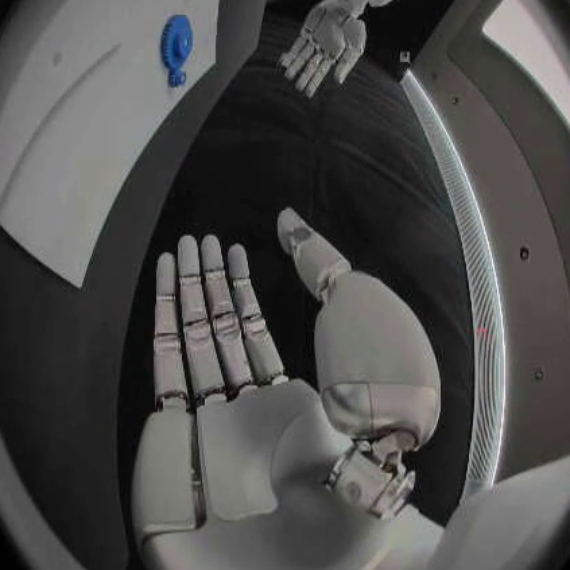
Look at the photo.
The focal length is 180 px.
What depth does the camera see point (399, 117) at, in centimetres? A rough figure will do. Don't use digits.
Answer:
One hundred sixteen centimetres
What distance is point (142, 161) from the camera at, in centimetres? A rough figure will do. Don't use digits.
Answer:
Seventeen centimetres
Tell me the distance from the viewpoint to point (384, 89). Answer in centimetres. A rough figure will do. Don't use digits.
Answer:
One hundred twenty-eight centimetres
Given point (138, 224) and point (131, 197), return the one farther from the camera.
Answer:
Point (138, 224)
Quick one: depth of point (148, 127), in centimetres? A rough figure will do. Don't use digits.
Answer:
Sixteen centimetres
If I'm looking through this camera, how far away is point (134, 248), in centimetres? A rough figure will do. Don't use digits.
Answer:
Twenty-one centimetres
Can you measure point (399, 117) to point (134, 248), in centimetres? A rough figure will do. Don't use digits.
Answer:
One hundred ninety-six centimetres
